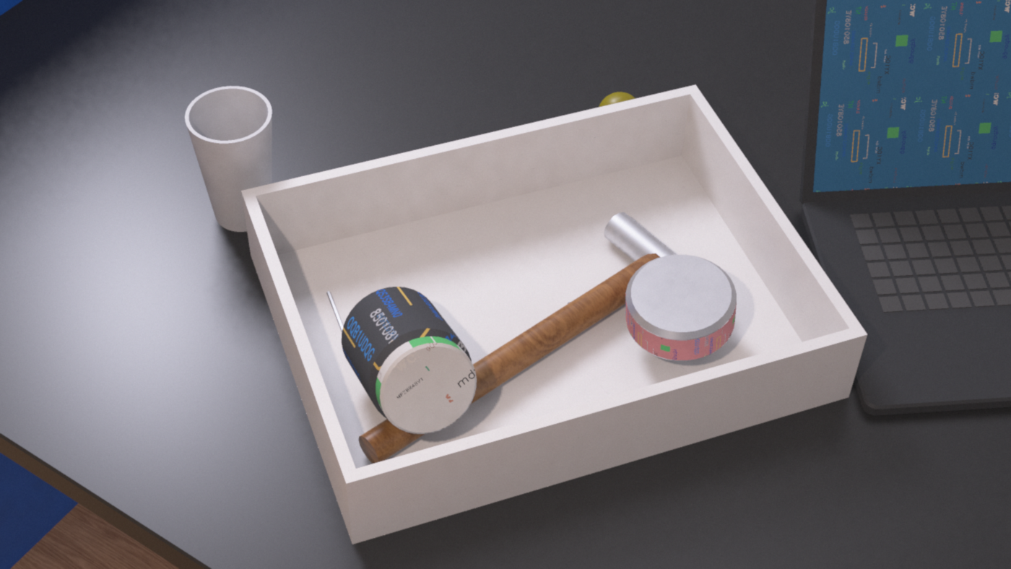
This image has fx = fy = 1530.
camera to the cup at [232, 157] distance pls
roughly 121.8cm
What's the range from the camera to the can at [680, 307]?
roughly 116.4cm
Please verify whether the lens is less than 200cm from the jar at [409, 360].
yep
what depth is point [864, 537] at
roughly 109.9cm
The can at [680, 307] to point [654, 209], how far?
roughly 17.3cm
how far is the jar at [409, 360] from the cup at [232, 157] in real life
roughly 26.3cm
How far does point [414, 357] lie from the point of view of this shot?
roughly 106.9cm
